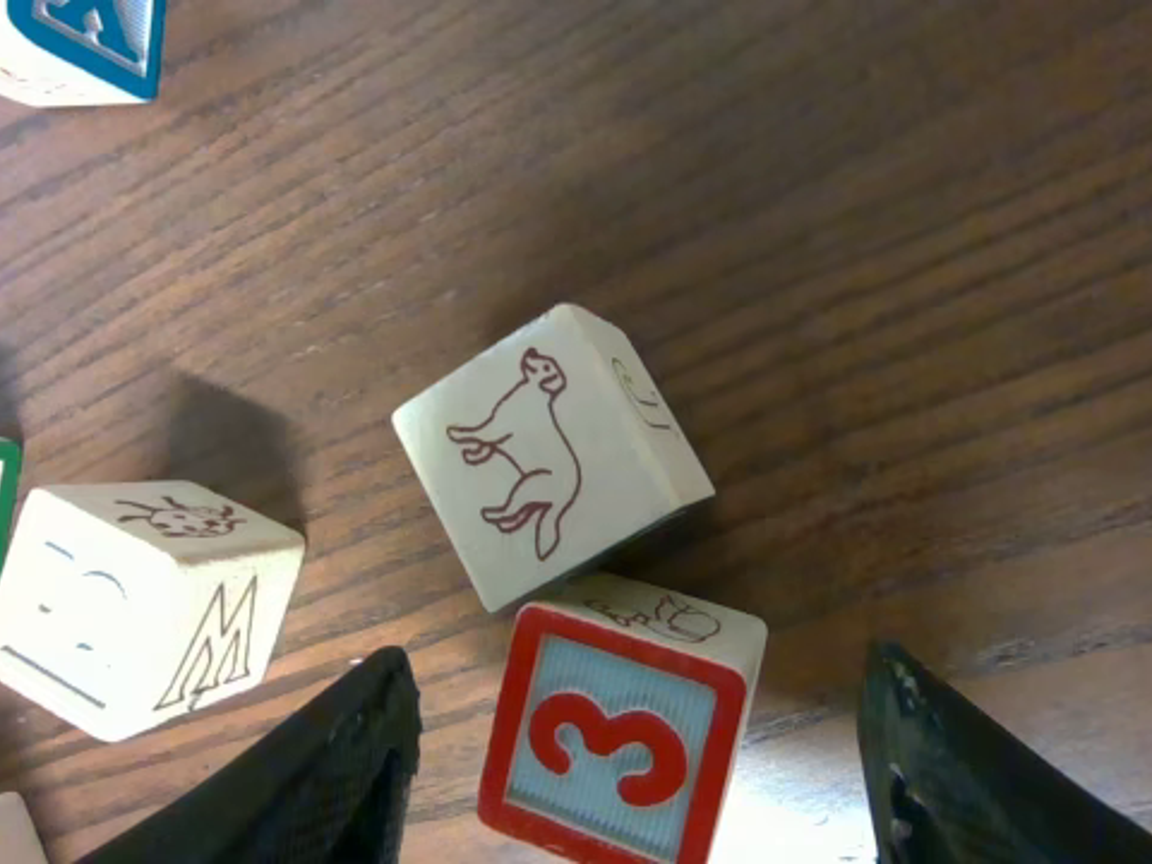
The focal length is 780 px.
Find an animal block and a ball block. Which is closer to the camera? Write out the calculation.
Animal block: pixel (51, 51), depth ~ 13.2 cm
Ball block: pixel (634, 658), depth ~ 9.3 cm
Comparison: 9.3 < 13.2
Closer to the camera: ball block
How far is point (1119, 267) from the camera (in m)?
0.110
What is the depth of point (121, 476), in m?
0.151
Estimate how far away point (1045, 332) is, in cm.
11.2
